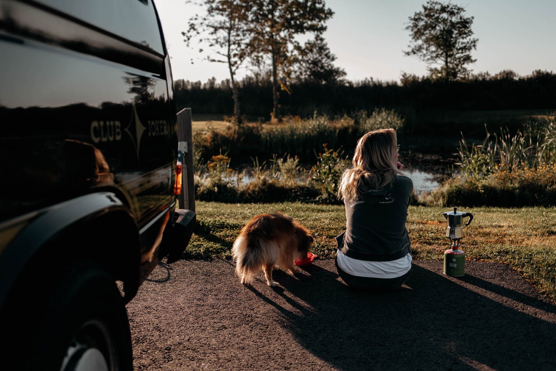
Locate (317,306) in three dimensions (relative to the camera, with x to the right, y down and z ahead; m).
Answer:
(0.38, 1.16, 3.92)

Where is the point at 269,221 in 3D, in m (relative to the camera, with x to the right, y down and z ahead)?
(-0.09, 0.37, 4.22)

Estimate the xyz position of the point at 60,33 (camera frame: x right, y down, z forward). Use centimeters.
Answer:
(-99, -69, 186)

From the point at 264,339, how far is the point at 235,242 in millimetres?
1175

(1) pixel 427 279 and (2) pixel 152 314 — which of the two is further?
(1) pixel 427 279

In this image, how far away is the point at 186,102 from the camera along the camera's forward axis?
1387 inches

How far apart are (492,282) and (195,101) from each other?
33334 mm

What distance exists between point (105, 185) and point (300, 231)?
2.73 metres

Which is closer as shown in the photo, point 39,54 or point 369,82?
point 39,54

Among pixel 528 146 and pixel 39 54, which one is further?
pixel 528 146

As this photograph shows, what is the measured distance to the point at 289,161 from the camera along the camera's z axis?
12172 millimetres

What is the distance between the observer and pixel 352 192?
4137mm

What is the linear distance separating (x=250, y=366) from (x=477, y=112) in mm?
33152

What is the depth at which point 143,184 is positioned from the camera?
279 centimetres

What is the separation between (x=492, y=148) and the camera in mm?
18391

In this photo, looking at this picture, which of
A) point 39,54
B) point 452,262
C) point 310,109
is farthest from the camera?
point 310,109

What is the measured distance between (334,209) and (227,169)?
5.02 meters

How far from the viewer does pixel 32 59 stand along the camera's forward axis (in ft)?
5.37

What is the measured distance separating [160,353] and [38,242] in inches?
77.7

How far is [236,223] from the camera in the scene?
6758mm

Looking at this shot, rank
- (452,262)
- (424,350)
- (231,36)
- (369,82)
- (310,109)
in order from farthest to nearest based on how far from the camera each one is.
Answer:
(369,82) → (310,109) → (231,36) → (452,262) → (424,350)

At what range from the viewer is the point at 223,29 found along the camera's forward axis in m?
21.2

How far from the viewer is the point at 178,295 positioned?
415 centimetres
